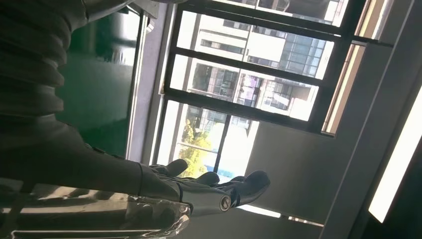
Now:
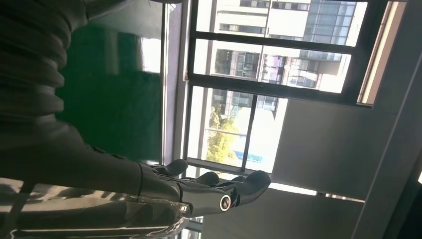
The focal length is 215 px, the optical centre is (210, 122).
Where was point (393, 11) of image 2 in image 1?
[355, 53]
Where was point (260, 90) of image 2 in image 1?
[234, 111]
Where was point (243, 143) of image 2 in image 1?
[213, 160]
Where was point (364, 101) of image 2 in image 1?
[328, 130]
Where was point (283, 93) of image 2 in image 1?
[255, 116]
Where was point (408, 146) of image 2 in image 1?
[363, 174]
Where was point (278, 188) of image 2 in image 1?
[245, 209]
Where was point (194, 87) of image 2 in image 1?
[169, 101]
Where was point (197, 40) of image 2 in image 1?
[176, 55]
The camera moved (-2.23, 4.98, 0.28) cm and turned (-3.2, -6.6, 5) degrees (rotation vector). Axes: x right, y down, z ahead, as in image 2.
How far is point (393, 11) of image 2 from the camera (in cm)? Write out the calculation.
In image 1: (355, 53)
Lens distortion: small
Corrected for the turn = (355, 53) rotated by (3.2, 6.6, -5) degrees = (390, 17)
Shift in y = 17 - 11 = 6 px, too small to triangulate
Depth by eye ≈ 198.8 cm
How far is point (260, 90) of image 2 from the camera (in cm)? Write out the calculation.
In image 1: (234, 111)
Lens distortion: small
Corrected for the turn = (234, 111) rotated by (3.2, 6.6, -5) degrees = (258, 95)
Shift in y = 95 - 90 = 5 px, too small to triangulate
Depth by eye ≈ 244.0 cm
